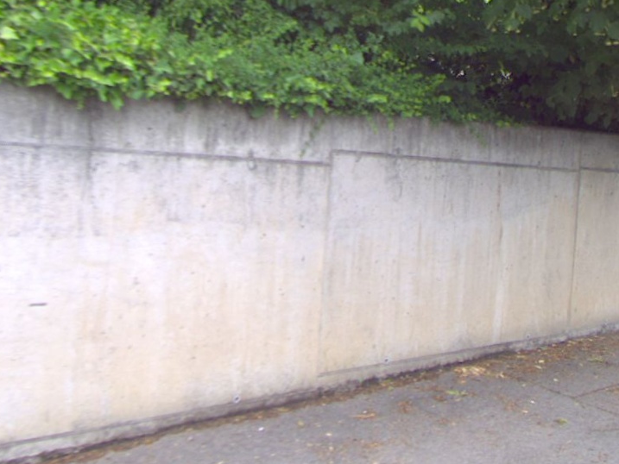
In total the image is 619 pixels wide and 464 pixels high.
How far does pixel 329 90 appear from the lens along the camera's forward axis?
459 cm

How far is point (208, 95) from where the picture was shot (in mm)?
4051

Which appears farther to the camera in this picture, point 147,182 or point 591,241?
point 591,241

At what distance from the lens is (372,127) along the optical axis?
4843 millimetres

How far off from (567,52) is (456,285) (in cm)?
199

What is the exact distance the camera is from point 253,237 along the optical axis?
4364mm

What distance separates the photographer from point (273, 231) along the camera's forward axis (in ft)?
14.6

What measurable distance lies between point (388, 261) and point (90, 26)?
2.24 metres

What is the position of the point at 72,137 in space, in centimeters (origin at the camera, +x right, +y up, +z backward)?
(-101, 39, -360)

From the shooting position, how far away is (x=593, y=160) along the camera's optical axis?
6684 mm

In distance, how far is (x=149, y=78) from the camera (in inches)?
147

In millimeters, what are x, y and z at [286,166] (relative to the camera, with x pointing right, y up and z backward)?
(-124, 338, -4486)

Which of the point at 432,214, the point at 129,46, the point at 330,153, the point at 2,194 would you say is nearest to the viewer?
the point at 2,194

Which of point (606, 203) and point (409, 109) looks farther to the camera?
point (606, 203)

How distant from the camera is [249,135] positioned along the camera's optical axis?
4.25 m

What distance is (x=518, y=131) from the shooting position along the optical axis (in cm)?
596

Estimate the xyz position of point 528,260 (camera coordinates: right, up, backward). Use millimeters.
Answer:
(1539, -181, -6170)

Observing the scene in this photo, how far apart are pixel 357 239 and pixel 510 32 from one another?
1663 millimetres

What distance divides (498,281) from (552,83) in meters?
1.37

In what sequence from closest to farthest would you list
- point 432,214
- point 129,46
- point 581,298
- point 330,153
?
point 129,46, point 330,153, point 432,214, point 581,298

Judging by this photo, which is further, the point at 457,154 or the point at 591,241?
the point at 591,241

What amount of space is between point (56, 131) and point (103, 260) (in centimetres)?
60

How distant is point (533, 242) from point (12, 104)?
398cm
